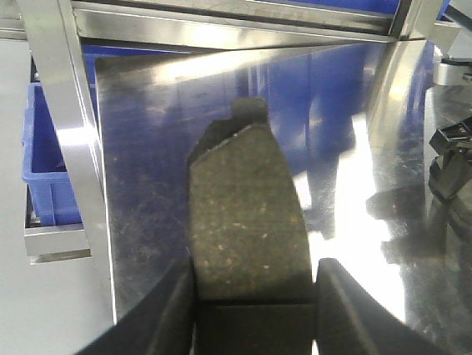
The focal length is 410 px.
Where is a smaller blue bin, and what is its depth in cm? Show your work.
Location: (45, 175)
Edge pixels: (25, 111), (59, 224)
Apparent size = sqrt((59 - 25)**2 + (224 - 111)**2) = 118 px
True size ~ 27.7 cm
Distance from the camera = focal length * true size / apparent size = 410 * 27.7 / 118 = 96.2 cm
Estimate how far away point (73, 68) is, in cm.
61.2
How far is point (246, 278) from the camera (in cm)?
10.9
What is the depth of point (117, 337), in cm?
7.7
